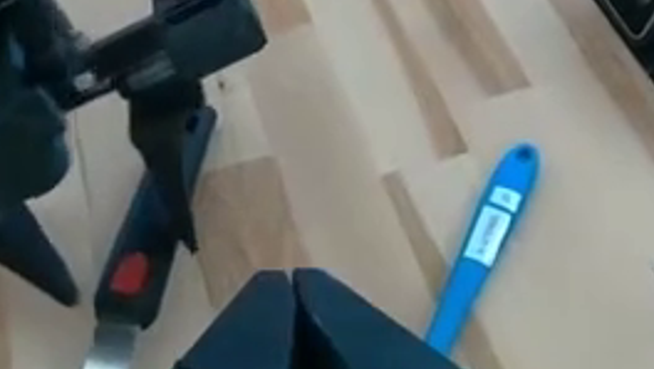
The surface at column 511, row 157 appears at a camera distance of 36.9 cm.
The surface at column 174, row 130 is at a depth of 28.6 cm.
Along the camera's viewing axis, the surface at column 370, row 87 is 40.3 cm out.
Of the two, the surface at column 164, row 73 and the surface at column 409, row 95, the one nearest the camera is the surface at column 164, row 73.
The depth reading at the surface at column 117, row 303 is 31.7 cm.
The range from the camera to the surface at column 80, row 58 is 27.5 cm.
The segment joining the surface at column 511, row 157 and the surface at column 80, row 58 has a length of 19.5 cm.
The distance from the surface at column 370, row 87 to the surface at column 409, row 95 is 2.0 cm.
